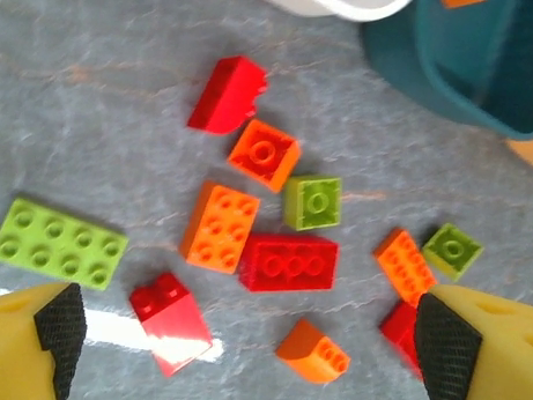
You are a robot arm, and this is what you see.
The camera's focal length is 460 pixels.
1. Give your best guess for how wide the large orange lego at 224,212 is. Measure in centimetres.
4 cm
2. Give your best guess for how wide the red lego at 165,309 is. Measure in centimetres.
3 cm
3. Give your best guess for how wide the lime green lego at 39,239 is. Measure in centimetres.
3 cm
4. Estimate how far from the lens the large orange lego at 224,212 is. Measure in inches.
11 in
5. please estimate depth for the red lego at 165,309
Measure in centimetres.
24 cm
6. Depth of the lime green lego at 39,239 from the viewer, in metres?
0.24 m
